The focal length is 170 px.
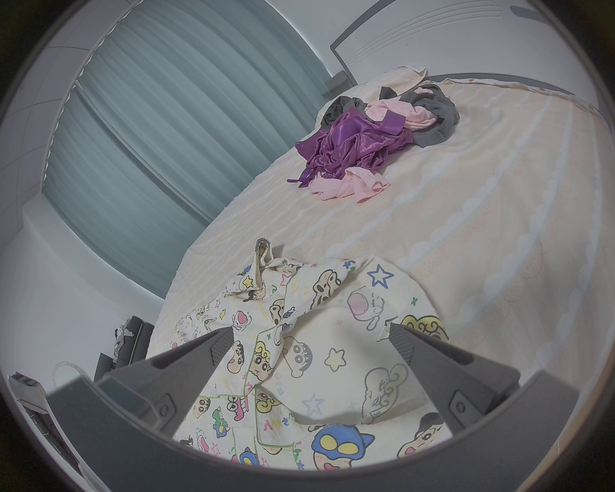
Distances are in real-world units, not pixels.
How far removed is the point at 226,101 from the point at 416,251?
1.60 m

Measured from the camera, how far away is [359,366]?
0.13m

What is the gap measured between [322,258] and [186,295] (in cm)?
63.6

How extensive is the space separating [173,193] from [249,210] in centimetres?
121.7

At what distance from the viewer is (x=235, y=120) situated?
3.535ft

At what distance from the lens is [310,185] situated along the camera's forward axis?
393 millimetres

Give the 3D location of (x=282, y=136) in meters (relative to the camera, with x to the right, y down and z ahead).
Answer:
(-0.211, -0.927, 1.247)

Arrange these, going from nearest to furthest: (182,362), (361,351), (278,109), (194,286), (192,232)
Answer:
(182,362) → (361,351) → (194,286) → (278,109) → (192,232)

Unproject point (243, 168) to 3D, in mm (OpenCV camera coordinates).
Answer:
(-553, -678, 1319)

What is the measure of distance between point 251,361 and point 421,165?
1.248ft

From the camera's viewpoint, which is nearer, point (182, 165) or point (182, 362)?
point (182, 362)

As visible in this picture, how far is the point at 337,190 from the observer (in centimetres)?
30.3

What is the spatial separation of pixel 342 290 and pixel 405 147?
308 mm

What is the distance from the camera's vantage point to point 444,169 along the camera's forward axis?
0.18 metres

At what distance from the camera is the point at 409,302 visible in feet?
0.40

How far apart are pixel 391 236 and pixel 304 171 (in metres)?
0.35

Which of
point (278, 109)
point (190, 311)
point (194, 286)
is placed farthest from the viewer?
point (278, 109)

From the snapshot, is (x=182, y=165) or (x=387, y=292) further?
(x=182, y=165)

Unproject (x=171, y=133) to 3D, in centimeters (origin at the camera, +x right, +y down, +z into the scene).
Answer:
(-113.3, -94.2, 96.8)

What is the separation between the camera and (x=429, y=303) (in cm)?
10.6

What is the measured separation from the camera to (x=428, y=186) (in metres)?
0.19

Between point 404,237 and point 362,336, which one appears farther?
point 404,237

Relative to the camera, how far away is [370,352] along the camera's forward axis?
0.13 meters
